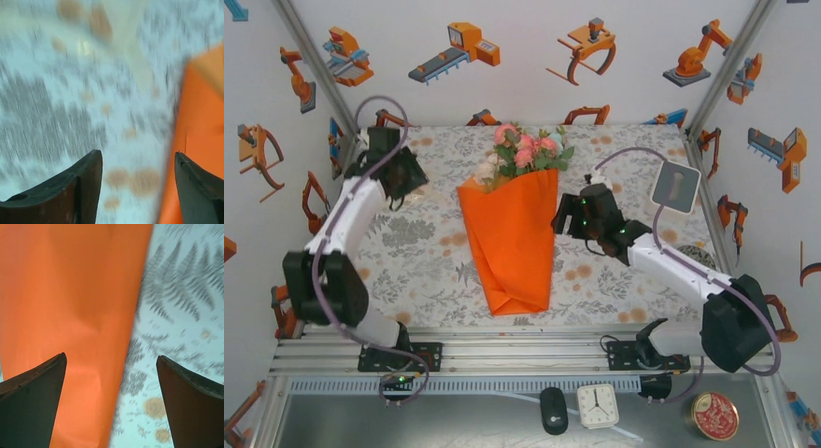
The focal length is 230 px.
How far does the TCP still need to travel forward to reach the level of the ribbon seen at (125, 40) (cm)? Roughly is fine.
18

does the gripper need to shift left to line up with the ribbon seen at (125, 40)
True or false?
True.

